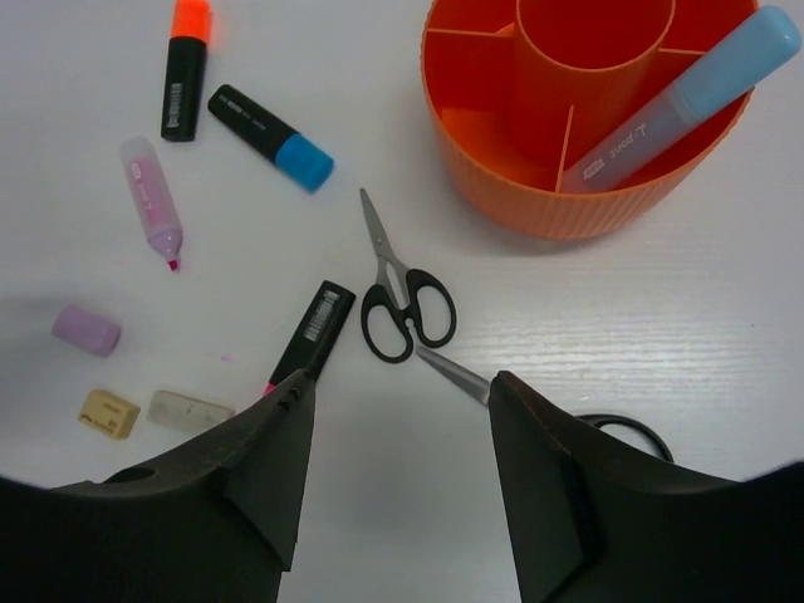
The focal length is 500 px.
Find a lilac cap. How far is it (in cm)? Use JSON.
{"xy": [84, 329], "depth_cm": 33.0}
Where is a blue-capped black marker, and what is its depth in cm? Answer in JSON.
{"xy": [278, 141], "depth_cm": 32.5}
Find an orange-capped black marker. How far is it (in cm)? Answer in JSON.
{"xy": [194, 57], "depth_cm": 34.8}
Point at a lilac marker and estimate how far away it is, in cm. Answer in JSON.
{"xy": [138, 153], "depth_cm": 35.1}
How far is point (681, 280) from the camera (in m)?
0.288
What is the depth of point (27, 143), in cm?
37.6
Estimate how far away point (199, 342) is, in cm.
32.8
